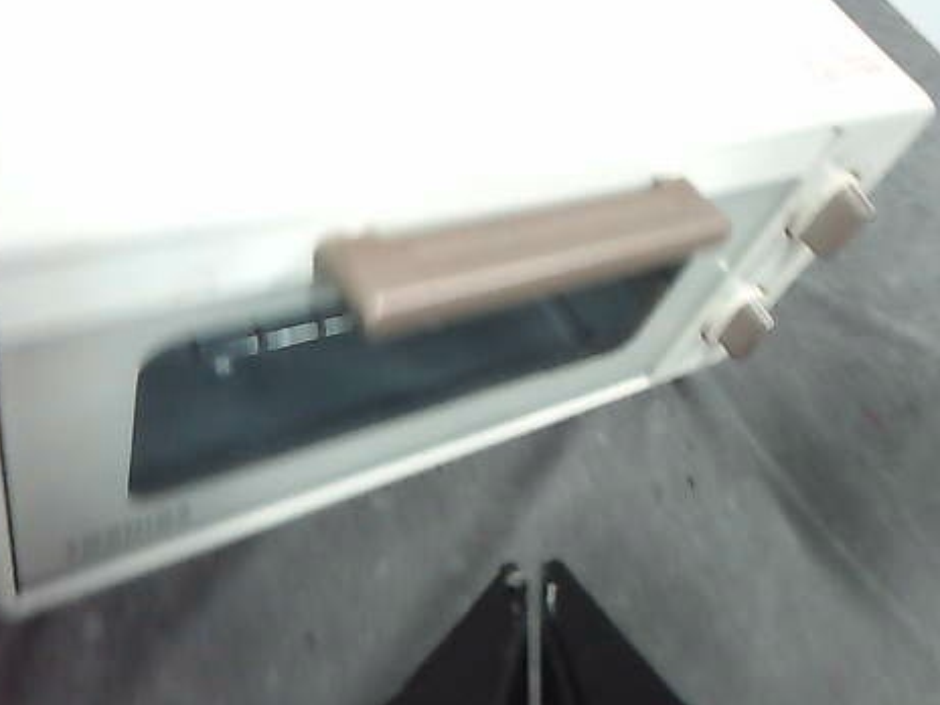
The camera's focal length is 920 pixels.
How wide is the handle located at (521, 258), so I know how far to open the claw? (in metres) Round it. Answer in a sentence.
From the image, the width of the handle located at (521, 258) is estimated at 0.03 m.
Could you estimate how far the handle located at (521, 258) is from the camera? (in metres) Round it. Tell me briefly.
The depth at the handle located at (521, 258) is 0.25 m.
